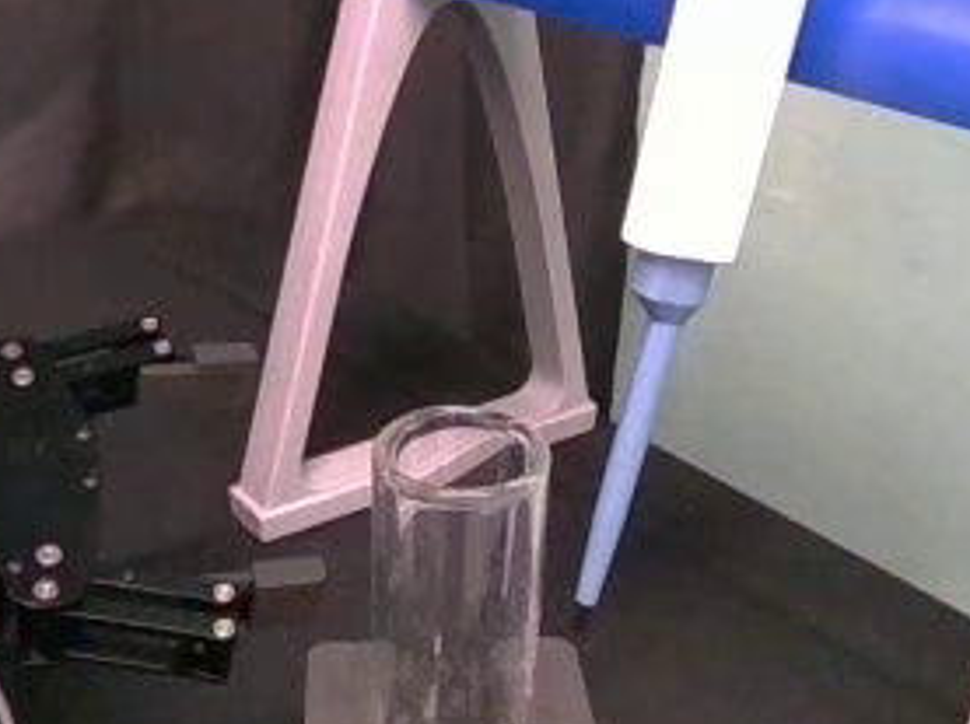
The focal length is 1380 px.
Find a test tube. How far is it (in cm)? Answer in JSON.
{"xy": [467, 470], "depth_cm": 13.9}
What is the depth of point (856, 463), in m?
0.879
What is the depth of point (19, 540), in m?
0.331
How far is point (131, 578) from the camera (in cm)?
33.7
